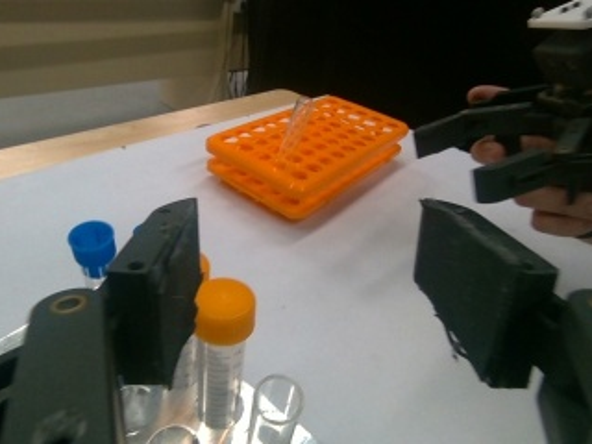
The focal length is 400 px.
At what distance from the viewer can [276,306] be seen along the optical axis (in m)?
0.299

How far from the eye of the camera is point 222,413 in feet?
0.476

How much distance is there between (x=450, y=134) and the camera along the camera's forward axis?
0.323 meters

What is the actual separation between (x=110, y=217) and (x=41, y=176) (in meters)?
0.100

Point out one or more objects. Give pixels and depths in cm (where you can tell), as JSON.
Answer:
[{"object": "blue-capped tube", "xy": [91, 248], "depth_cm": 14.2}, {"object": "orange-capped tube", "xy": [224, 356], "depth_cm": 12.6}, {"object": "empty clear tube", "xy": [276, 413]}]

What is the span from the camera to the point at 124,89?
2312 millimetres

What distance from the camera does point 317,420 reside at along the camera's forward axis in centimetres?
23.3

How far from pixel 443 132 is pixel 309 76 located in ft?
4.223

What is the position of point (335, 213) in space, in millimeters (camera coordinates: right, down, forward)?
(39, -8, 412)

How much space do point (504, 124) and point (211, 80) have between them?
179.5 cm

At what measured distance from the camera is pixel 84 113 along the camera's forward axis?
197.2 centimetres

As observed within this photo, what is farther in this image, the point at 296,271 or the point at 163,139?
the point at 163,139

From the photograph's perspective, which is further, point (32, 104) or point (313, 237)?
point (32, 104)

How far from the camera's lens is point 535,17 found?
268 mm

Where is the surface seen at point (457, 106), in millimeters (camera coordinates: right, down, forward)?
(452, -325, 1159)

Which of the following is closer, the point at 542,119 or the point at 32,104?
the point at 542,119

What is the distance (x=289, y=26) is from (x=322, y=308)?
1.426 m

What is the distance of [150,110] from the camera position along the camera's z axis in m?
2.136
